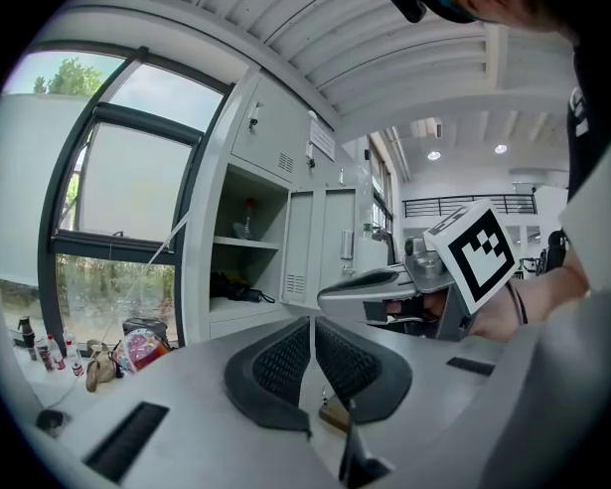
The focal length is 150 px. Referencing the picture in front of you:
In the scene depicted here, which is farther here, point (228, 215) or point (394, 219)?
point (394, 219)

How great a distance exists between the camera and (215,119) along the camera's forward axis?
33.42 inches

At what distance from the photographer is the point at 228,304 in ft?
1.404

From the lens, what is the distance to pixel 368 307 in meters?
0.128

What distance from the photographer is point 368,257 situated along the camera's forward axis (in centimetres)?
104.4

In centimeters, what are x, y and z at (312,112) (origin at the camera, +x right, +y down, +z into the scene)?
(3.6, -73.8, 67.9)

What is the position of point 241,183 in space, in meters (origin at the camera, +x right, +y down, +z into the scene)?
(-0.232, -0.223, 0.502)

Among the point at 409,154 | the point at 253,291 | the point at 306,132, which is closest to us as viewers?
the point at 253,291

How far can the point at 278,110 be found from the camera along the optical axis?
48.8 cm

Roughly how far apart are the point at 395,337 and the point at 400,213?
6.728 metres

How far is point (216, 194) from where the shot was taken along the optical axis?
35.6 centimetres

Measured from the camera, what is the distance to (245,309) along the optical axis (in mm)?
419

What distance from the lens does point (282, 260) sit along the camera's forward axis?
20.80 inches

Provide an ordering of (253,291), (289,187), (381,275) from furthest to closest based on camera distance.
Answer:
(289,187)
(253,291)
(381,275)

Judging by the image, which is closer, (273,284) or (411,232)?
(273,284)

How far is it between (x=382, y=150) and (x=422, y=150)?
1812mm

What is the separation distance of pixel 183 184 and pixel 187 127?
44.5cm

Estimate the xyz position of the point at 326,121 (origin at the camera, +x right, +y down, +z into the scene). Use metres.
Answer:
(0.246, -1.484, 1.502)

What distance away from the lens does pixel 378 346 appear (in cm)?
6.0

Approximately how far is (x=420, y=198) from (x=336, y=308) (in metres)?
7.087

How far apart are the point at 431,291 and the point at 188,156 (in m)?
1.351

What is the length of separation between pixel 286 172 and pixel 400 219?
248.89 inches

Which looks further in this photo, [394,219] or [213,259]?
[394,219]
